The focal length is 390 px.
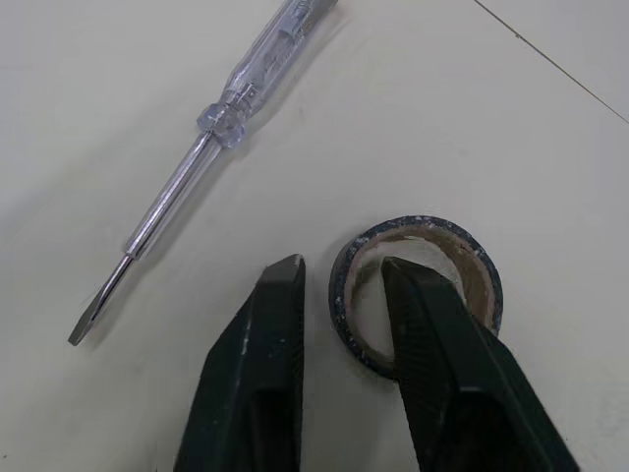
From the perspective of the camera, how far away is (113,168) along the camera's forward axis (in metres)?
0.101

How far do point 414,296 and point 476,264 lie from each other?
0.031 meters

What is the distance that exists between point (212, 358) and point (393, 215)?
0.219 ft

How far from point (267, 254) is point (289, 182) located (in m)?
0.022

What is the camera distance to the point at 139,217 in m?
0.099

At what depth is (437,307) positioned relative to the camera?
6.9 centimetres

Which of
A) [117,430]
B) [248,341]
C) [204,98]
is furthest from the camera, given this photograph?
[204,98]

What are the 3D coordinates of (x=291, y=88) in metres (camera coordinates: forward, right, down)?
(0.116, -0.007, -0.046)

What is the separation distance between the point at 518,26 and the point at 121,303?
167mm

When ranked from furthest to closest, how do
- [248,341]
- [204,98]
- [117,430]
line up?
[204,98] → [117,430] → [248,341]

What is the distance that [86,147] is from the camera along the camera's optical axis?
0.332ft

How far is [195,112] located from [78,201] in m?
0.039

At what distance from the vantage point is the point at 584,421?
0.104 m

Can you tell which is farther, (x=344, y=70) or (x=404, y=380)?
(x=344, y=70)

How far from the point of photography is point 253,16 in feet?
0.394

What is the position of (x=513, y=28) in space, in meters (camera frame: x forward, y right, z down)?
(0.144, 0.076, -0.080)

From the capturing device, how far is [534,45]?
0.471 ft

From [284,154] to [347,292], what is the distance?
4.5cm

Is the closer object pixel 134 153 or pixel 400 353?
pixel 400 353

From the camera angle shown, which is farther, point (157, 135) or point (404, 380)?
point (157, 135)

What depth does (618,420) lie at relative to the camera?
107 mm

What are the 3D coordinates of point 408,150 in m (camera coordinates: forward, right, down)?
(0.119, 0.029, -0.027)

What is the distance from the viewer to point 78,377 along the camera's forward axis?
0.087 metres
